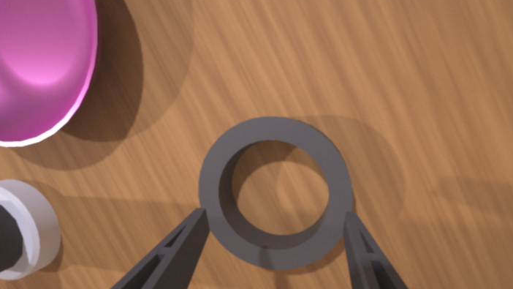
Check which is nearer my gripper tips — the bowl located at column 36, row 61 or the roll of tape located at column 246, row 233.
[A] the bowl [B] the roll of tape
B
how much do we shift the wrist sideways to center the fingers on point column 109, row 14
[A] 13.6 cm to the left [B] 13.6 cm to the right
A
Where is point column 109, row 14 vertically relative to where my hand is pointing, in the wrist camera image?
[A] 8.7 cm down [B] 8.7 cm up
B
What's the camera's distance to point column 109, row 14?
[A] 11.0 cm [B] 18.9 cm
B
